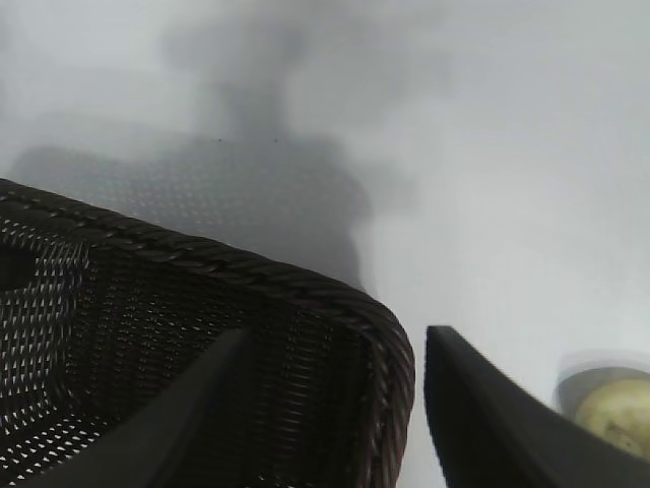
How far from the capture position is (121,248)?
0.844 feet

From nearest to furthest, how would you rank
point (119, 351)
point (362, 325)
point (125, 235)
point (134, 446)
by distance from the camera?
1. point (134, 446)
2. point (362, 325)
3. point (125, 235)
4. point (119, 351)

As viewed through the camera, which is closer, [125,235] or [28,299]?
[125,235]

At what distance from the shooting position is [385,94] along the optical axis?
0.334 m

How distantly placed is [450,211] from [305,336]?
11.8 cm

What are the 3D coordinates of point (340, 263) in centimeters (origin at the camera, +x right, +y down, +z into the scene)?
(0.8, 2.0, 33.0)

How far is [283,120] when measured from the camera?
1.147 ft

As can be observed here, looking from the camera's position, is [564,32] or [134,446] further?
[564,32]

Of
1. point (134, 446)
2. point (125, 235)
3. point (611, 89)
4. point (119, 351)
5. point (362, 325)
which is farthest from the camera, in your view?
point (119, 351)

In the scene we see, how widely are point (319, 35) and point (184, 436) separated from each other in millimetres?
318

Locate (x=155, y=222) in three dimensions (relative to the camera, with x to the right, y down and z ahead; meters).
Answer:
(-0.121, -0.007, 0.367)

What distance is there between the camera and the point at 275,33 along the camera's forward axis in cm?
35.8

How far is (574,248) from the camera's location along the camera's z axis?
297 mm

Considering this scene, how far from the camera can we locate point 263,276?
234 mm

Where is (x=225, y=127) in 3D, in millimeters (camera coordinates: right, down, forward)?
(-71, -72, 360)

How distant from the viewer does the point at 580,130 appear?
30.3 centimetres

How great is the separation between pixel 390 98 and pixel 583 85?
0.112 metres

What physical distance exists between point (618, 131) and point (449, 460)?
25.9 cm

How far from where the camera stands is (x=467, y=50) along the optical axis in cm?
32.4

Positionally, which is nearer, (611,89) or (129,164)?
(611,89)

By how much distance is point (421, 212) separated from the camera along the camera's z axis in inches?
12.62

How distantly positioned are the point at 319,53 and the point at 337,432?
0.796 feet

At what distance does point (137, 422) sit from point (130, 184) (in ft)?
1.051
